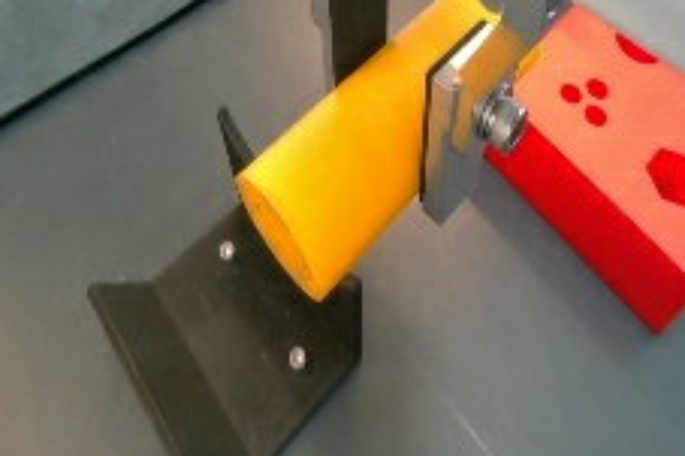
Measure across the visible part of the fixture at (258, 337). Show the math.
Actual span ≈ 12.3 cm
Edge pixels: (141, 400), (360, 283)
Span in the image = √((360 - 141)² + (400 - 283)²) = 248 px
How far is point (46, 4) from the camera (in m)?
0.366
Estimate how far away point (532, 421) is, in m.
0.279
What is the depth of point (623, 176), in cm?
29.4
